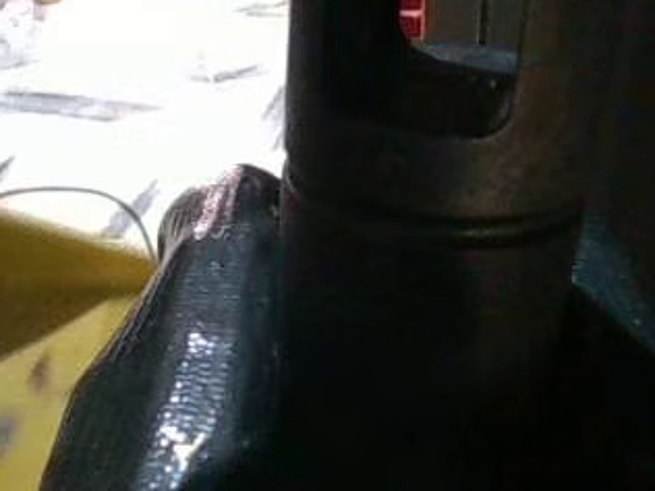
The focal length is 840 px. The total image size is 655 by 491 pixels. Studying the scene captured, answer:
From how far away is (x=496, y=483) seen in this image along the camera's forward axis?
6.9 centimetres

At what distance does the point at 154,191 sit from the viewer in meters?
1.321

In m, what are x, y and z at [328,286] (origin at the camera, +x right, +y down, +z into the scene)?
(0.000, 0.003, 0.062)

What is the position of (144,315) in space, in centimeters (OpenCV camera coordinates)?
(-1.4, 0.5, 6.3)

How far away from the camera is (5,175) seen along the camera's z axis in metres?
1.380

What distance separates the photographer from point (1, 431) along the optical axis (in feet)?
1.877

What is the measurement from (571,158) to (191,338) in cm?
2.9

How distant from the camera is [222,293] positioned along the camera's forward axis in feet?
0.202

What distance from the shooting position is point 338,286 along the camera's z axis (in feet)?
0.201

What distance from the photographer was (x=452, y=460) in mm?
66

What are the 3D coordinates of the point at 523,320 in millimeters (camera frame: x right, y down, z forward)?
(14, 5, 62)

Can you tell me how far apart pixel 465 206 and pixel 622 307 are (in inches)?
0.65

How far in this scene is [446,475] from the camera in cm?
6.7

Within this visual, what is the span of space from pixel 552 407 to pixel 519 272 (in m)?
0.014

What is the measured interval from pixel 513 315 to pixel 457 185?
11mm

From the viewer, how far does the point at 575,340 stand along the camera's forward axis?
6.6 cm
